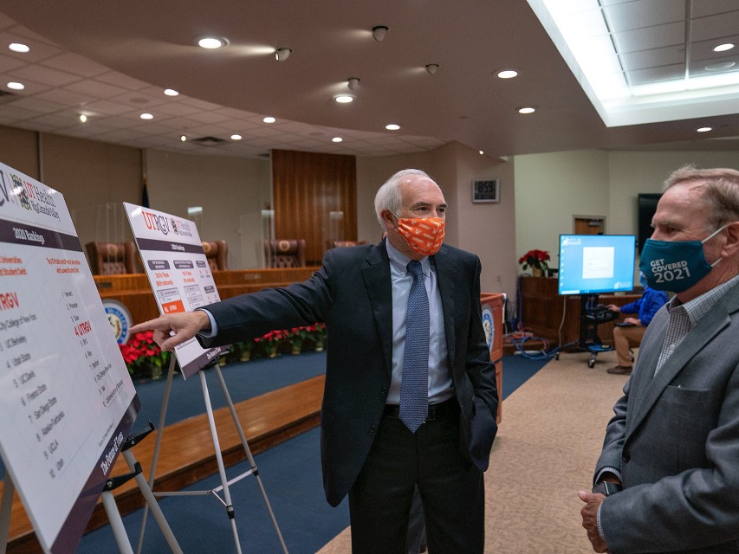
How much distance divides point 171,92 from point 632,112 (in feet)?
18.7

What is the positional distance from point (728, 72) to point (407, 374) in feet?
19.6

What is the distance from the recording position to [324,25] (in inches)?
137

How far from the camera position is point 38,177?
890 centimetres

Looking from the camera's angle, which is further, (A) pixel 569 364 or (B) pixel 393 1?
(A) pixel 569 364

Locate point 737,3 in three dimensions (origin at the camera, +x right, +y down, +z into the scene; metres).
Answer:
(2.81, -2.08, 3.85)

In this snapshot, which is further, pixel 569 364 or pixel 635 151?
pixel 635 151

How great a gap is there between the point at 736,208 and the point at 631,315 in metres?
6.44

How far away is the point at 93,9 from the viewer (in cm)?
323

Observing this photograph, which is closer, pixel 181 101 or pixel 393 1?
pixel 393 1

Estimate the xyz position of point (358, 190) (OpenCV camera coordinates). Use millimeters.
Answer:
(-248, -1977, 11697)

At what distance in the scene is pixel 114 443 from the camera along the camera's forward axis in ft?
3.84

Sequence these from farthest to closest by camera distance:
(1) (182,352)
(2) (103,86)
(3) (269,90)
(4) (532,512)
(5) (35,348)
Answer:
(2) (103,86) > (3) (269,90) > (4) (532,512) > (1) (182,352) > (5) (35,348)

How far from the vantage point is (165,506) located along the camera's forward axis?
3.01 meters

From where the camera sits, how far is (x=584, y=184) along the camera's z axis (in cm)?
1044

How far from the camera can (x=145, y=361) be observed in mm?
5992

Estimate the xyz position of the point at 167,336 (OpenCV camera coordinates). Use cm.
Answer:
(-51, 15, 131)

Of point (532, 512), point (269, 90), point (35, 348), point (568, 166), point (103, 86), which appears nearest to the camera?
point (35, 348)

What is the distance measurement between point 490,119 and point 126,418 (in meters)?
5.53

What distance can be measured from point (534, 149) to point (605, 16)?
361cm

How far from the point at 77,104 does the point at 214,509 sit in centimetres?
648

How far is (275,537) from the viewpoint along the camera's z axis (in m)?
2.63

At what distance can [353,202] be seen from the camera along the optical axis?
1172 cm
